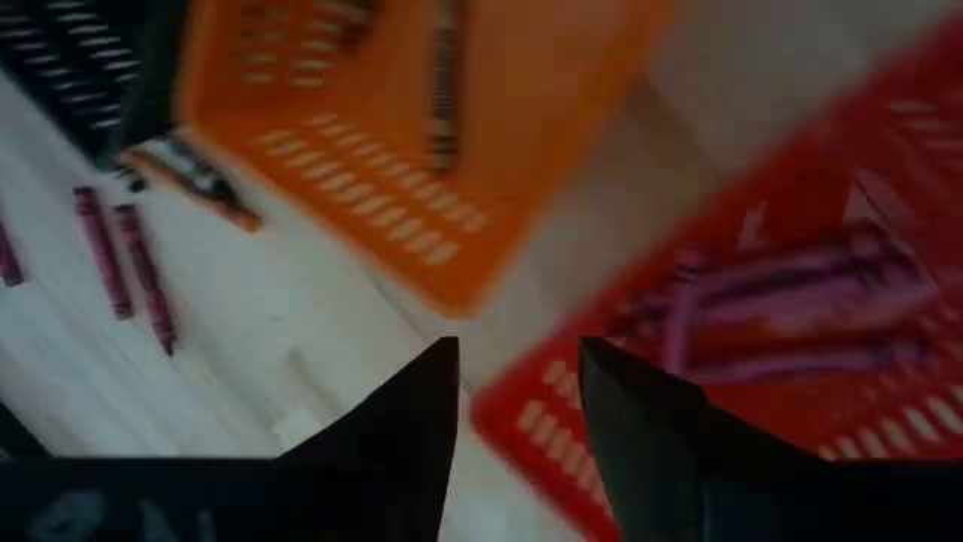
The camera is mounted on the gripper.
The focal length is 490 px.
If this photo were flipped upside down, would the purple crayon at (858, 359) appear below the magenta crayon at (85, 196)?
no
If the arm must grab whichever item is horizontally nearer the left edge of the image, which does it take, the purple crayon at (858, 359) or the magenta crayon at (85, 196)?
the magenta crayon
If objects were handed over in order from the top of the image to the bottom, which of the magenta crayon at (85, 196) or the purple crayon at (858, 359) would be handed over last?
the purple crayon
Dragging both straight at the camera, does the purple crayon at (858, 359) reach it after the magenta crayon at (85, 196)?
no
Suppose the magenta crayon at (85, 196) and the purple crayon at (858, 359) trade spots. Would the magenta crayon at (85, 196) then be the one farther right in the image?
yes
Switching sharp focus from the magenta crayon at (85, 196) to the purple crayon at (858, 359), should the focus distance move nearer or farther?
nearer
